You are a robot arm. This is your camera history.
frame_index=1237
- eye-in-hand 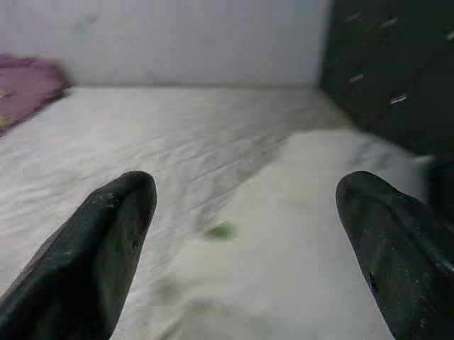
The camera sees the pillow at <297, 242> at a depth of 362 millimeters.
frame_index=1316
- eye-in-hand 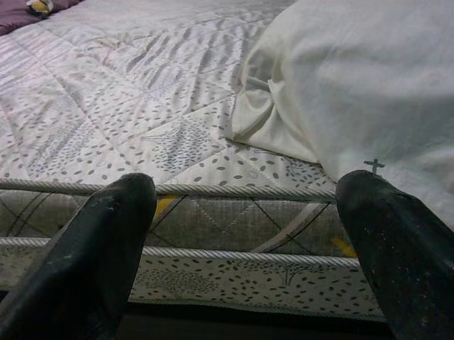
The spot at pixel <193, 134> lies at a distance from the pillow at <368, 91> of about 201 millimeters.
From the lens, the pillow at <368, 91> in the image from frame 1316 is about 245 millimeters away.
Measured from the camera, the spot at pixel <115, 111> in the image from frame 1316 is 418 millimeters away.
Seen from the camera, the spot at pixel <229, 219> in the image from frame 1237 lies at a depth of 423 millimeters.
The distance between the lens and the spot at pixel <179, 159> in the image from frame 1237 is 824 millimeters.
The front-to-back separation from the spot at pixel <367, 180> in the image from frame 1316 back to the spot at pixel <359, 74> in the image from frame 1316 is 162 millimeters.
